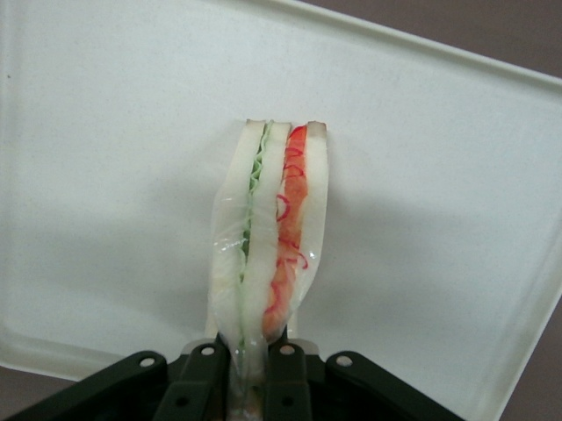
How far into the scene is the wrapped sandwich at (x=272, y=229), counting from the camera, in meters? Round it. 0.14m
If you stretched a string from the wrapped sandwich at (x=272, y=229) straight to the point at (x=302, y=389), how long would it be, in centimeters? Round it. 6cm
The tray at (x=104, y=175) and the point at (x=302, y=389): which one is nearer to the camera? The point at (x=302, y=389)
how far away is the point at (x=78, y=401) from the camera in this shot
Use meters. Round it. 0.09m
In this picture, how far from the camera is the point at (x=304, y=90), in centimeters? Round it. 20cm
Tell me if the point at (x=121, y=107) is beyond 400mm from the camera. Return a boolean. False
